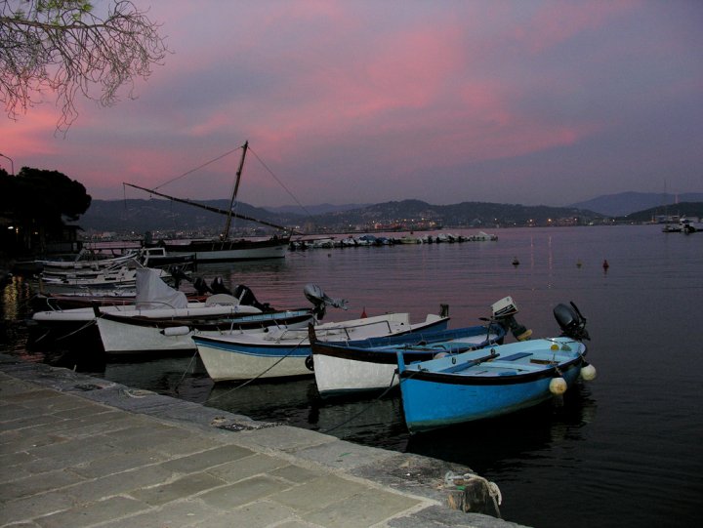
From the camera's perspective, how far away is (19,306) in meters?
30.3

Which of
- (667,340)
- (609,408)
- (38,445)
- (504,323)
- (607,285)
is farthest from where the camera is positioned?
(607,285)

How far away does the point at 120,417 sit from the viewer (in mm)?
7012

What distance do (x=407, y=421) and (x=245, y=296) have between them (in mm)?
12040

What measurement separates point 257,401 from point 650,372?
9.68 meters

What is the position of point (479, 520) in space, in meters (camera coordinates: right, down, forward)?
(0.89, 1.78, 4.19)

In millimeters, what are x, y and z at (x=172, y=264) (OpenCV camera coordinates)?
(-14603, 80, 49375)

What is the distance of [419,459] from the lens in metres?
5.48

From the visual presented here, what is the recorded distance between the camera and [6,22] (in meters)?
8.16

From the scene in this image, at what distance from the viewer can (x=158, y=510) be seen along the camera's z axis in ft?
14.5

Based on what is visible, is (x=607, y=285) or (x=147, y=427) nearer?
(x=147, y=427)

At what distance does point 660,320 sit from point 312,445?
70.8 ft

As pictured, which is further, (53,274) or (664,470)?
(53,274)

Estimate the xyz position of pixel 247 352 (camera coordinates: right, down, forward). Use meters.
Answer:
(-2.43, 2.07, 14.13)

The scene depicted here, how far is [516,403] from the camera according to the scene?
10945 mm

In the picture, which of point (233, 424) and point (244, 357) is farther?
point (244, 357)

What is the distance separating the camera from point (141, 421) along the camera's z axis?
682cm

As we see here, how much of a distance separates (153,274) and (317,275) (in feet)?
114

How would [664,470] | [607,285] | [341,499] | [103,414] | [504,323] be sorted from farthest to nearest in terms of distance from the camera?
1. [607,285]
2. [504,323]
3. [664,470]
4. [103,414]
5. [341,499]

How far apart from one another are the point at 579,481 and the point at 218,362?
8.48 metres

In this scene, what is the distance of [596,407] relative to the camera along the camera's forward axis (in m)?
12.2

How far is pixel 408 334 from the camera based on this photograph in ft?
47.7

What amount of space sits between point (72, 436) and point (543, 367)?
8.19 m
